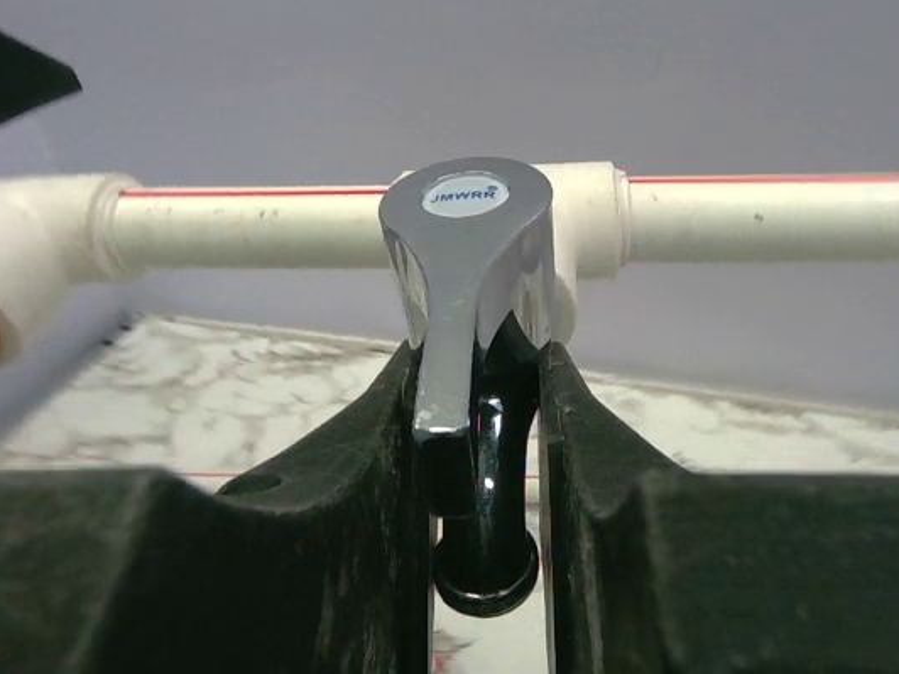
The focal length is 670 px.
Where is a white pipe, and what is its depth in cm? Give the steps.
Location: (756, 218)
Edge pixels: (779, 176), (780, 260)
Size in pixels = sqrt((780 - 779)^2 + (260 - 176)^2) = 84 px
Physical size ≈ 2.2 cm
Distance = focal length * physical size / size in pixels = 670 * 2.2 / 84 = 17.5 cm
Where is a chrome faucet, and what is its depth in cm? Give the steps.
Location: (467, 222)
Edge pixels: (463, 158), (483, 616)
Size in pixels = sqrt((483 - 463)^2 + (616 - 158)^2) = 458 px
Physical size ≈ 9.9 cm
Distance = focal length * physical size / size in pixels = 670 * 9.9 / 458 = 14.5 cm
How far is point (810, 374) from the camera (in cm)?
62.9
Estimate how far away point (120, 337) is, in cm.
77.9
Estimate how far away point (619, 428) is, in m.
0.094
